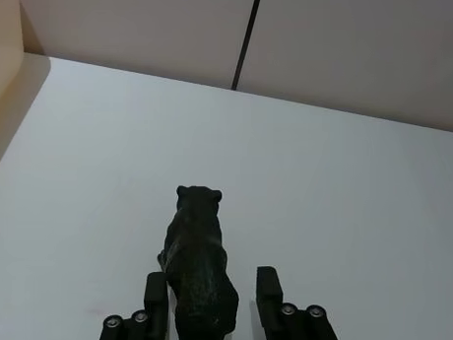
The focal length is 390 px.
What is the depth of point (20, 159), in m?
0.237
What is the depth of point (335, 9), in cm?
28.0
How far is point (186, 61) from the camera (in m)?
0.320
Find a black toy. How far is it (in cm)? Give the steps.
Pixel: (199, 251)
Edge pixels: (165, 280), (226, 271)
Apparent size = √((226 - 165)² + (280 - 271)²) = 62 px
Actual size ≈ 2.6 cm
Distance = focal length × actual size / apparent size = 390 × 2.6 / 62 = 16.4 cm
